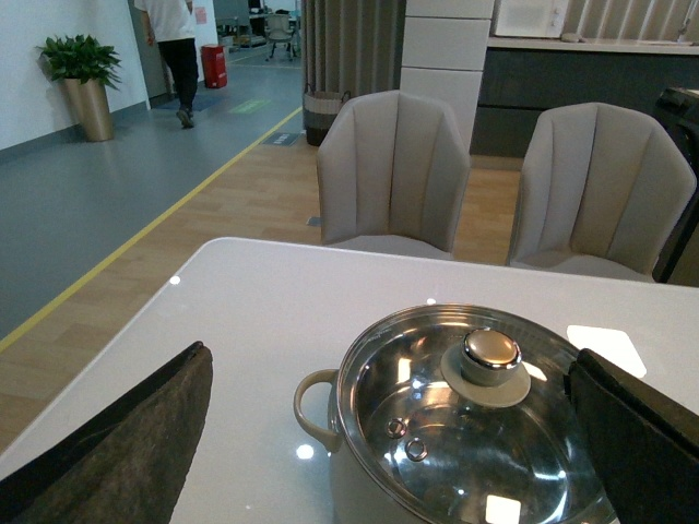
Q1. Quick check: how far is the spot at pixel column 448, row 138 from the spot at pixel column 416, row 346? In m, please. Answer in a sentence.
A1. The 3D distance between the spot at pixel column 448, row 138 and the spot at pixel column 416, row 346 comes to 1.01 metres.

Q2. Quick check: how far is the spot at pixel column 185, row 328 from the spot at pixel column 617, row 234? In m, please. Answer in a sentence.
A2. The 3D distance between the spot at pixel column 185, row 328 and the spot at pixel column 617, row 234 comes to 1.31 metres.

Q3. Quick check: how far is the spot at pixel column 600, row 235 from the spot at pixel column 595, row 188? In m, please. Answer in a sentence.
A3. The 3D distance between the spot at pixel column 600, row 235 and the spot at pixel column 595, row 188 comes to 0.16 metres.

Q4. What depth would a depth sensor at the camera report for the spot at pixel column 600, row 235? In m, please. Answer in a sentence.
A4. The depth of the spot at pixel column 600, row 235 is 1.37 metres.

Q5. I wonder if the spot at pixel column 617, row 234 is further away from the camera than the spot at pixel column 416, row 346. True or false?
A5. True

